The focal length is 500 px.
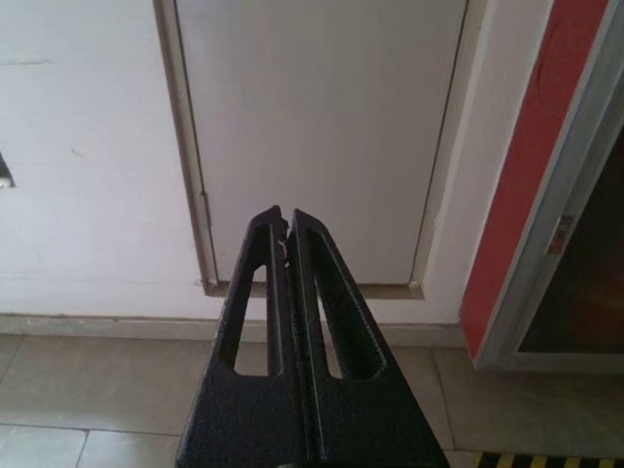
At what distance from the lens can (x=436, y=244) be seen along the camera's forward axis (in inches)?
47.60

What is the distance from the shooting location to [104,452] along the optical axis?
1.155m

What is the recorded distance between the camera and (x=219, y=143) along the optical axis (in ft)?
3.489

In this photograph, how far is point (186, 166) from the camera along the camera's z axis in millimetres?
1079

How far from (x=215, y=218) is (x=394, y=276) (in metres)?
0.478

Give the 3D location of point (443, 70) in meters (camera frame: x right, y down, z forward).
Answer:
(0.239, -0.303, 0.983)

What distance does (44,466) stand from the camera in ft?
3.687

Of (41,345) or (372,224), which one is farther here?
(41,345)

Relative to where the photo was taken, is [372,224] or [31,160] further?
[372,224]

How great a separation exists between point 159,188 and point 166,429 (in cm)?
60.4

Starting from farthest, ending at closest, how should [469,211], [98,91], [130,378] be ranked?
[130,378] → [469,211] → [98,91]

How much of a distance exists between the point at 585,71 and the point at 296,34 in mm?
461

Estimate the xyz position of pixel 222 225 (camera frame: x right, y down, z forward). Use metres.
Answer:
(-0.219, -0.022, 1.204)

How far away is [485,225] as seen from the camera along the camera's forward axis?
1160 mm

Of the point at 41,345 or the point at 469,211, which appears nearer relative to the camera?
the point at 469,211

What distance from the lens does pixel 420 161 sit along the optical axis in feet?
3.625

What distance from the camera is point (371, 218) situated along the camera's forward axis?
1198 millimetres

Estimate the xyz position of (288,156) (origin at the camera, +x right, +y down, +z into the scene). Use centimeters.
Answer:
(-5.4, -16.7, 108.7)

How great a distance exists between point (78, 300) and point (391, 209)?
2.856ft

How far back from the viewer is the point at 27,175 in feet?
3.474

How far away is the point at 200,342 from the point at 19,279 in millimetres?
527

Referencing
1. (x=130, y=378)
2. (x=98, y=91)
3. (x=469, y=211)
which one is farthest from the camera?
(x=130, y=378)

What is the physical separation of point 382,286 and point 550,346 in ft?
1.290
